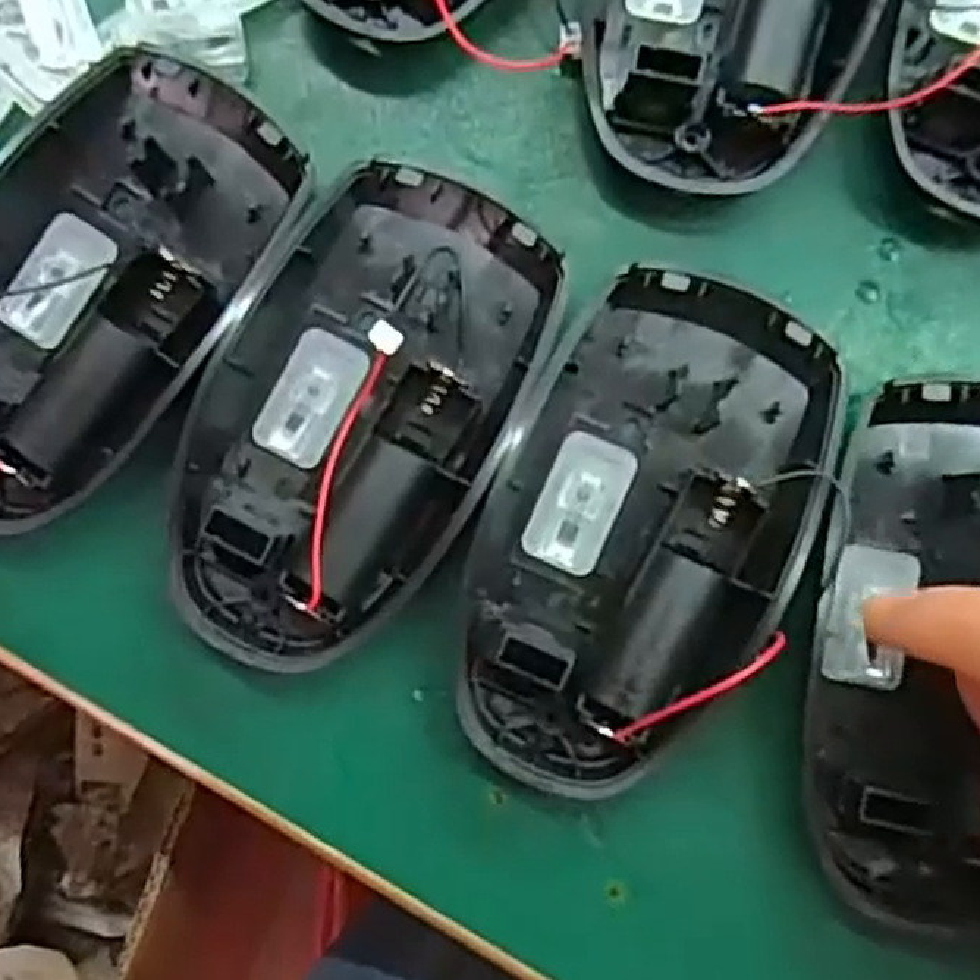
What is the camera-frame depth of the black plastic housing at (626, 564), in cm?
21.8
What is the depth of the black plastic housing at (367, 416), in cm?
22.1
